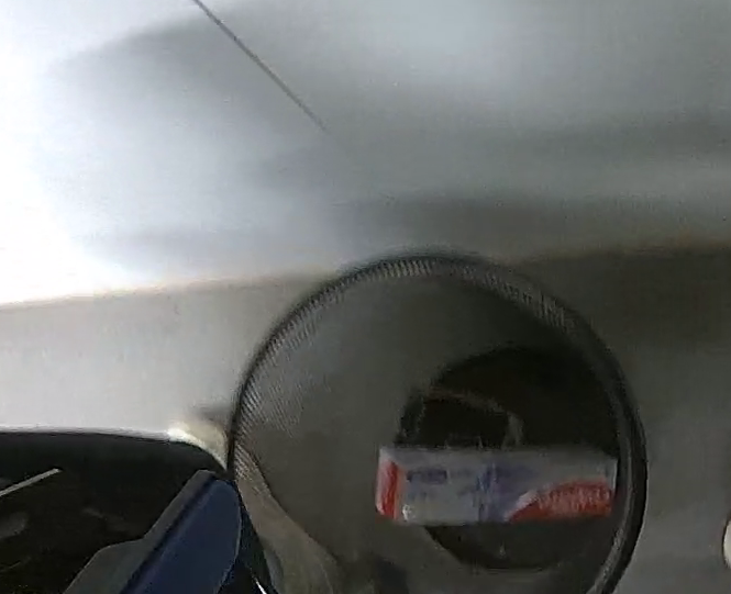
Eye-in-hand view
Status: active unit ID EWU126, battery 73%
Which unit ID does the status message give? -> Unit ID EWU126
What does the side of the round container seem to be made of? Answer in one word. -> Mesh
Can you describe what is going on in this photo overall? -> The photo looks down into a round, dark mesh container, with a white, red and blue box over it. Pale surfaces surround it, and dark and blue parts show at the lower left. The picture is somewhat blurry.
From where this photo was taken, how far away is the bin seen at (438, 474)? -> Roughly 49.1cm.
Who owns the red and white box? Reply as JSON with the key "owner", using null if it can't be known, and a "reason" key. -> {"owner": null, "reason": "The photo does not show who owns the box."}
